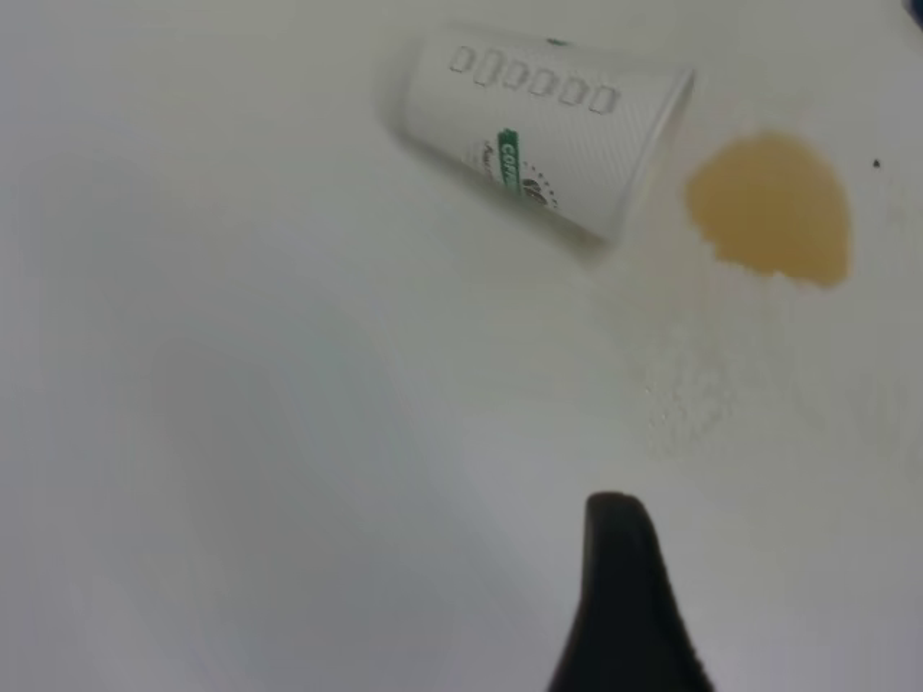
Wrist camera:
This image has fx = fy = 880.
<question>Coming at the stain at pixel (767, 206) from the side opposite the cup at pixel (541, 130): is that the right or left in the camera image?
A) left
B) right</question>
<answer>B)</answer>
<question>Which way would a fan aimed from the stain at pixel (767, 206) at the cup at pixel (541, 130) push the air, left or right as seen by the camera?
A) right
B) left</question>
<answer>B)</answer>
